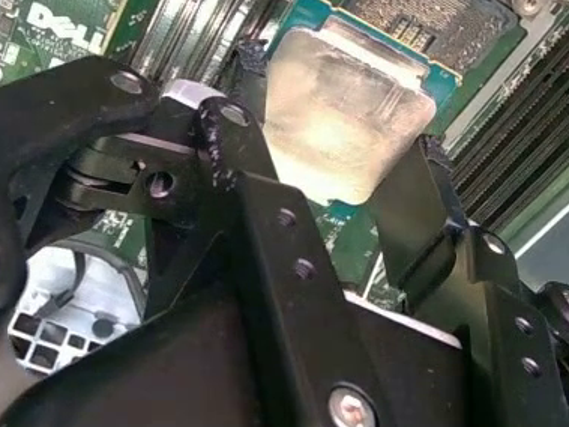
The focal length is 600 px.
From the camera, how far is pixel x=194, y=357? Use a full sentence.

Along the camera's viewing axis, pixel x=194, y=357 is 0.069 meters out.

which is nearer, the cpu at x=335, y=107 or pixel x=155, y=9
Use a full sentence.

Comparing the cpu at x=335, y=107 with pixel x=155, y=9, the nearer to the camera is the cpu at x=335, y=107.

